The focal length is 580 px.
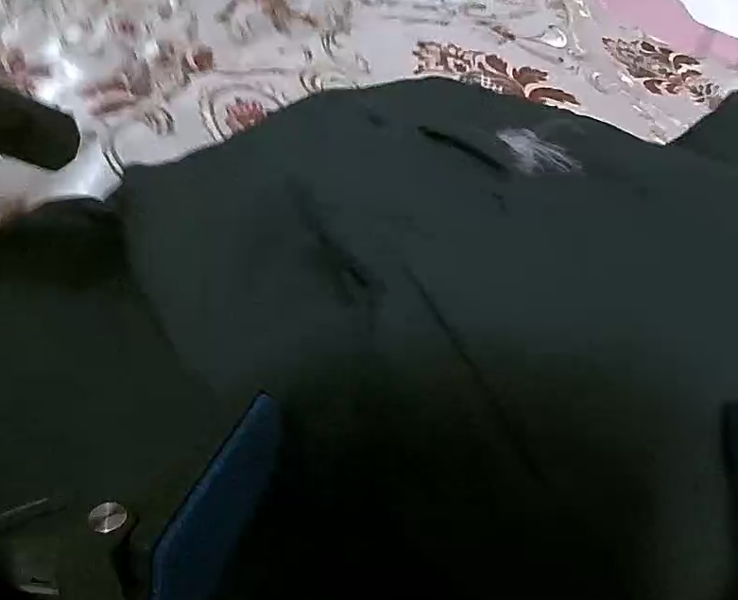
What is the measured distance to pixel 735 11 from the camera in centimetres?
82.1

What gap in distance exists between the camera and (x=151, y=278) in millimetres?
182

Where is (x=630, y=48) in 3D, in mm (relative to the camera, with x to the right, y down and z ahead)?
(328, -325, 649)

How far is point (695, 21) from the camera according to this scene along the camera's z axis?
0.883 m

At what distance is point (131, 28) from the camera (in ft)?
1.862

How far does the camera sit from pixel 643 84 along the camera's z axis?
58.0 centimetres

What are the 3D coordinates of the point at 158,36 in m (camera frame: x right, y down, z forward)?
(-0.243, -0.273, 0.562)

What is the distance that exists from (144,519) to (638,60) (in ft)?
2.405

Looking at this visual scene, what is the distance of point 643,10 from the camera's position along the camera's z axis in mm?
946

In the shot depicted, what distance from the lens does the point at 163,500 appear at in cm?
8.4

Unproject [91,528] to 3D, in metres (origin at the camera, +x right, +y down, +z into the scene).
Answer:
(-0.043, 0.034, 0.076)

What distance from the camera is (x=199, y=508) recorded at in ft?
0.285

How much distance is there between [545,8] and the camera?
0.685 metres
